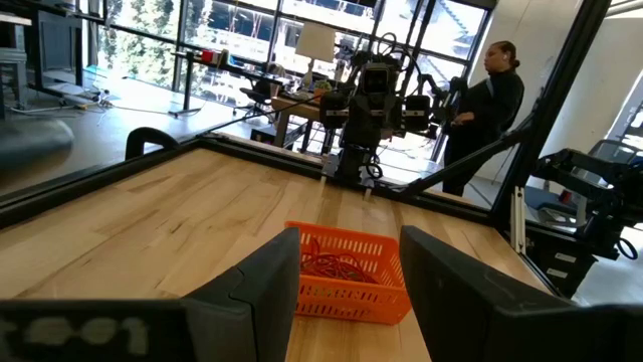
Determine the axial distance between the fingertips and the basket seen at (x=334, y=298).
[a] 4.4 centimeters
[b] 17.6 centimeters
[c] 8.8 centimeters

b

how far left right up down to get on the basket
[a] left 0.0 centimeters / up 16.7 centimeters
[b] left 0.0 centimeters / down 16.7 centimeters

b

